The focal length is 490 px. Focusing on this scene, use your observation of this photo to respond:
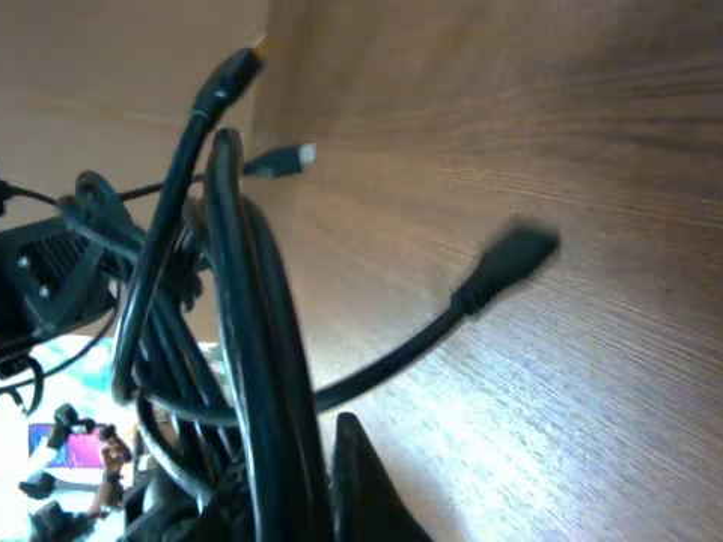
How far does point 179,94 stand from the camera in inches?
32.39

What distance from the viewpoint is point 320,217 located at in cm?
51.4

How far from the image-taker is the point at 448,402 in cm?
31.1

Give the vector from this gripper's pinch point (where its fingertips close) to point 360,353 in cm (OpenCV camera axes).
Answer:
(0.8, 3.5, 32.0)

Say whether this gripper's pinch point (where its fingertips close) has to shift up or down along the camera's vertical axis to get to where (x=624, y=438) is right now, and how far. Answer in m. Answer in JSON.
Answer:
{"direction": "down", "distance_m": 0.035}

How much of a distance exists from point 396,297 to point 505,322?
4.33 inches

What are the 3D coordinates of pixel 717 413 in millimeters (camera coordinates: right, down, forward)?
(124, 50, 184)

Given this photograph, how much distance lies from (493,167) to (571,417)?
0.466ft

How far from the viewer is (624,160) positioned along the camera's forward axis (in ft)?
0.73

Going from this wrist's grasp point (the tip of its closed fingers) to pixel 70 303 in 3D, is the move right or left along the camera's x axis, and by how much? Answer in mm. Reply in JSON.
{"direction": "left", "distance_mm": 163}

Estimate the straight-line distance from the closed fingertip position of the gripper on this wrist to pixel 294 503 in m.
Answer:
0.03

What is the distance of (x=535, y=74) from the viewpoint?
0.27 meters

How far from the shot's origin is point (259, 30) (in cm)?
82.3

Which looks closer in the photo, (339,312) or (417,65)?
(417,65)

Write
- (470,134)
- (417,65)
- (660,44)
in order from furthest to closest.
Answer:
1. (417,65)
2. (470,134)
3. (660,44)

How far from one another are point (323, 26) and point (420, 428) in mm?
450

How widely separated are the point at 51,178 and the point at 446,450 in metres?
0.78

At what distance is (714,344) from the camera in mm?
187

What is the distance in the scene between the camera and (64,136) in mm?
760

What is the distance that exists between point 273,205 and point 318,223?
17.1 centimetres

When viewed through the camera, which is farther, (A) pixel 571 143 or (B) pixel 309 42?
(B) pixel 309 42

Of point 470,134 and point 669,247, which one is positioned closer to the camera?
point 669,247

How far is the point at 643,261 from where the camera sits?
0.21 meters

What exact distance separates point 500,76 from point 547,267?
0.392 feet

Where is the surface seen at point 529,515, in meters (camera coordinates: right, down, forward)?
(0.082, 0.121, 0.250)

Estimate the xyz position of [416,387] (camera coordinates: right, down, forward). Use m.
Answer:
(0.037, 0.080, 0.341)

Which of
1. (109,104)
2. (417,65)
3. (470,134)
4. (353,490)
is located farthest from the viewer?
(109,104)
